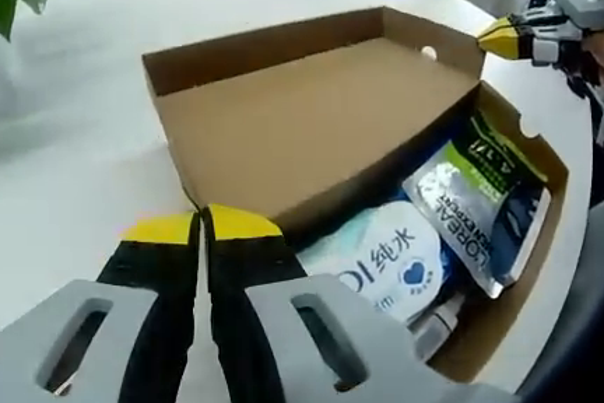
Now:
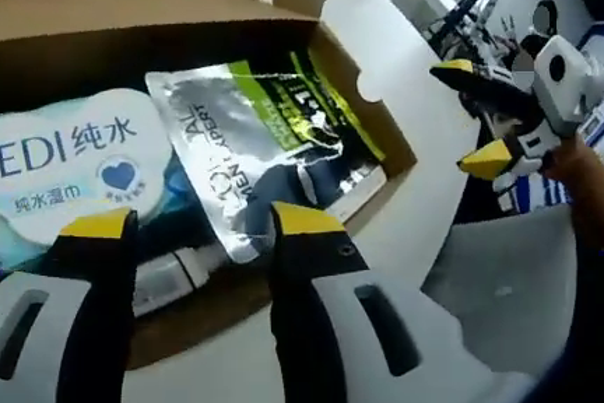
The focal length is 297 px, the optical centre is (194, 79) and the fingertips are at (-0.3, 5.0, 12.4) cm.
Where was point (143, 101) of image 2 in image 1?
[409, 209]
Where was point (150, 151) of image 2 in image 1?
[427, 246]
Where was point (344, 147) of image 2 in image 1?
[522, 182]
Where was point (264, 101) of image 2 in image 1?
[473, 170]
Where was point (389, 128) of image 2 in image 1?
[547, 154]
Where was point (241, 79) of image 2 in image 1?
[454, 160]
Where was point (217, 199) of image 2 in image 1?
[473, 261]
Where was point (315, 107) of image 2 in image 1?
[500, 159]
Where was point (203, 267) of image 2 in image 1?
[453, 314]
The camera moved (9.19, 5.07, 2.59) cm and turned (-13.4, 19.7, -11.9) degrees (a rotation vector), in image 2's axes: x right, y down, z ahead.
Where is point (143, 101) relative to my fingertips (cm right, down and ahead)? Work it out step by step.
Same point in image 1: (409, 209)
Lens distortion: too large to triangulate
Depth ≈ 16.5 cm
Right of the camera = (x - centre x) · depth / focal length = (143 - 194) · 16.5 / 297 = -2.8 cm
Down from the camera = (y - centre y) · depth / focal length = (101 - 79) · 16.5 / 297 = 1.2 cm
Offset = (right, down, depth) - fingertips = (-2.8, 1.2, 16.5) - (-0.3, 5.0, 12.4) = (-2.5, -3.8, 4.1) cm
Would closing now pinch that exact spot? no
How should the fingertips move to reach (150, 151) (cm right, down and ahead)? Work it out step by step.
Same point in image 1: (427, 246)
Lens distortion: too large to triangulate
Depth ≈ 14.7 cm
Right of the camera ≈ -2.3 cm
Down from the camera ≈ 3.7 cm
Offset = (right, down, depth) - fingertips = (-2.3, 3.7, 14.7) - (-0.3, 5.0, 12.4) = (-2.0, -1.3, 2.3) cm
Would closing now pinch that exact spot? no
